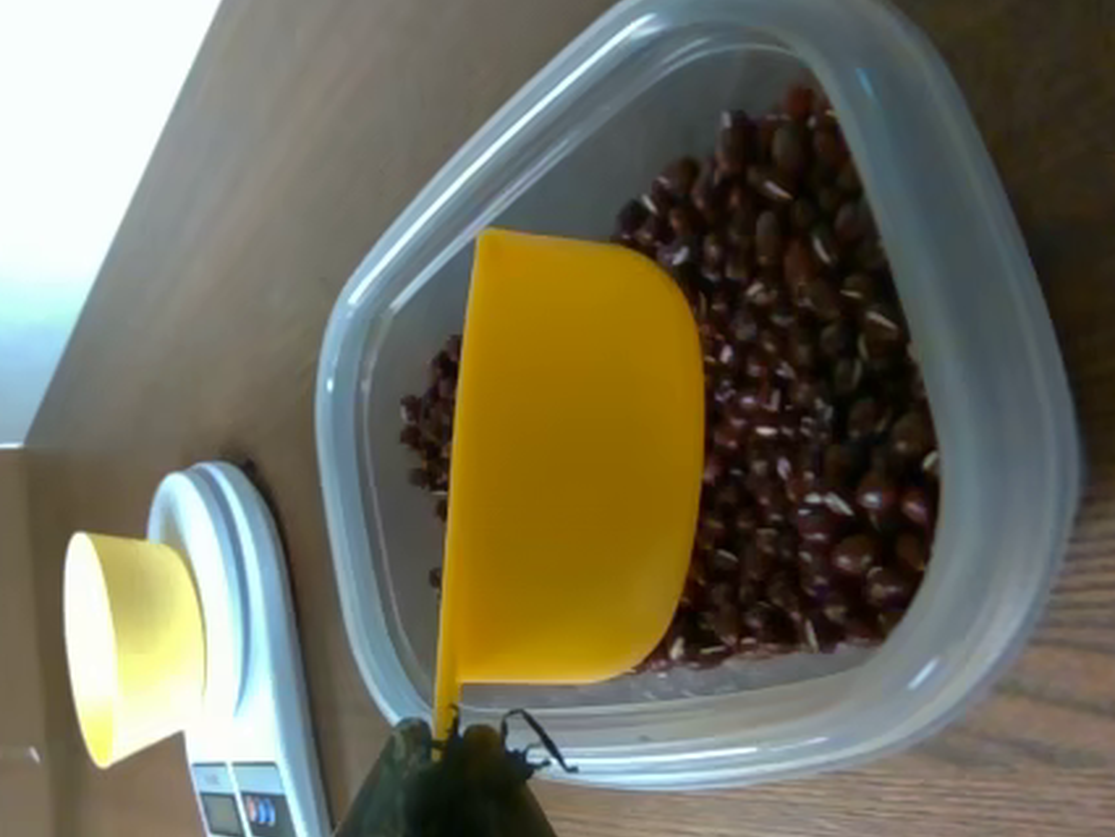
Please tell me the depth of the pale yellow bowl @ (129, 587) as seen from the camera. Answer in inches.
approximately 15.9 in

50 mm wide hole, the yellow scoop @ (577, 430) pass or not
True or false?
true

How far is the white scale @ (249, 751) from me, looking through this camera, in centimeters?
approximately 41.9 cm

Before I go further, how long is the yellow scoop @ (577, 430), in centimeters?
approximately 5.5 cm

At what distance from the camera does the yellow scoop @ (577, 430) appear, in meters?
approximately 0.096 m

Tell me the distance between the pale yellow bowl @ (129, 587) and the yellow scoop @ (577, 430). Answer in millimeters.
approximately 357 mm

